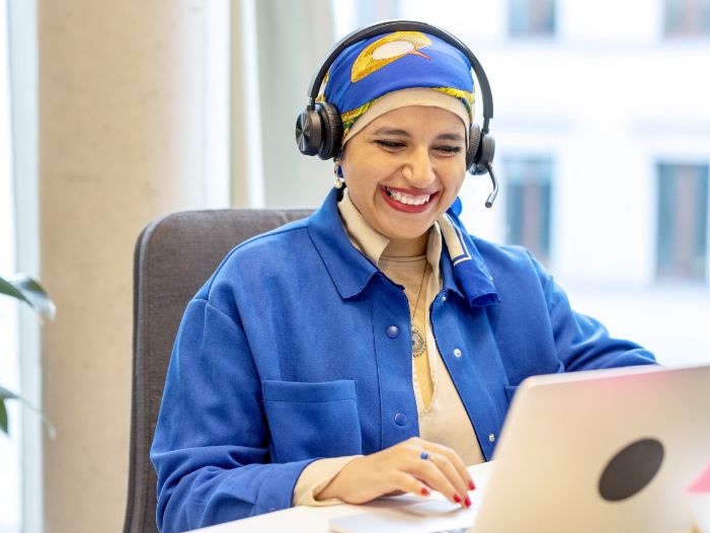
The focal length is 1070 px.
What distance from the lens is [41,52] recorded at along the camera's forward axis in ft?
7.58

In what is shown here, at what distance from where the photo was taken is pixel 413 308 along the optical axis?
1.42 metres

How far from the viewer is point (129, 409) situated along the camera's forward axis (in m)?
2.30

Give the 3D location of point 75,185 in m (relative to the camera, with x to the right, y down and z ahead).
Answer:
(-0.59, -0.17, 2.29)

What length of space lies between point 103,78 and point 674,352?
1.61 metres

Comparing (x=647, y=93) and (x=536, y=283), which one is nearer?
(x=536, y=283)

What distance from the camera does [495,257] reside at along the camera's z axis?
1532 millimetres

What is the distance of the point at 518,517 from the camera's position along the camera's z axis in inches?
31.3

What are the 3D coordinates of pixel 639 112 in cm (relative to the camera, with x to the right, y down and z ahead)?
(84, -46, 314)

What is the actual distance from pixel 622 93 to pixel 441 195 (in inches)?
74.5

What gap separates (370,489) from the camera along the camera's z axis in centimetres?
103

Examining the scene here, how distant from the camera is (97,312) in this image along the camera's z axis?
7.52 ft

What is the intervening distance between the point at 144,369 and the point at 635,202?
2267 mm

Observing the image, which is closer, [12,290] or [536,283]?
[536,283]

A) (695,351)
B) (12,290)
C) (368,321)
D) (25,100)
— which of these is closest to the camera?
(368,321)

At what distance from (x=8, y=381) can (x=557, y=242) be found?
1.72 meters

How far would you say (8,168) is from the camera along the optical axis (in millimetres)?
2648

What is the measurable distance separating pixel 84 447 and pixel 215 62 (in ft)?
2.89

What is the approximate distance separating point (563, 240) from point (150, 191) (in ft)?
5.14

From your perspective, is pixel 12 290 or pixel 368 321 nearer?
pixel 368 321

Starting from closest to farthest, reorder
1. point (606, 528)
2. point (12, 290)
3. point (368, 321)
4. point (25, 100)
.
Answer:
point (606, 528)
point (368, 321)
point (12, 290)
point (25, 100)

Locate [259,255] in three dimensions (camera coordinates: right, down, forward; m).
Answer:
(-0.12, -0.01, 1.36)

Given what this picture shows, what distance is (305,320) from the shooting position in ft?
4.38
